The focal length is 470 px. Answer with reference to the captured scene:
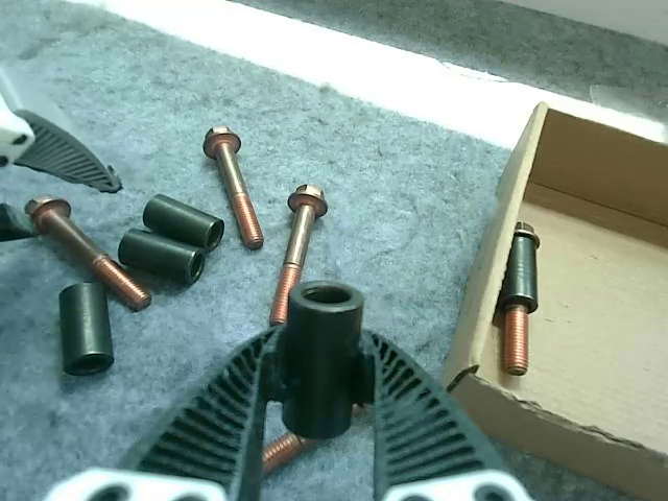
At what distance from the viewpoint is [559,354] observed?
0.213 metres

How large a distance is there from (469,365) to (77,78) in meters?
0.287

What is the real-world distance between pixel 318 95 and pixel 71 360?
0.683ft

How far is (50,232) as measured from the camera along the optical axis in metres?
0.219

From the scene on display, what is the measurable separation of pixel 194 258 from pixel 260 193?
0.058 m

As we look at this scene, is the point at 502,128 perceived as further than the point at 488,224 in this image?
Yes

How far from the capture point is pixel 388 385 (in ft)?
0.343

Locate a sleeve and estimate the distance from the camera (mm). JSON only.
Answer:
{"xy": [326, 313], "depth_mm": 113}

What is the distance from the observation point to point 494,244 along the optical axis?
0.189 meters

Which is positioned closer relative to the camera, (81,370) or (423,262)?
(81,370)

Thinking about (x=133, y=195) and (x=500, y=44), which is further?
(x=500, y=44)

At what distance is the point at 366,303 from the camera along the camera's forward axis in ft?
0.723

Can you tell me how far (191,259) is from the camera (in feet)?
0.687

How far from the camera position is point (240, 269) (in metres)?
0.225

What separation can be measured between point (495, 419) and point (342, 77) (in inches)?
9.33

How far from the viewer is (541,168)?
263 millimetres

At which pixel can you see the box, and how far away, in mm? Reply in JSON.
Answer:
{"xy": [496, 272], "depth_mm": 174}

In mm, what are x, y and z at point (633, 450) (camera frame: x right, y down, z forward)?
(89, 62, 145)

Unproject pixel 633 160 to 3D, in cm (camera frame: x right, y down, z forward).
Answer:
(14.5, -4.6, 23.9)
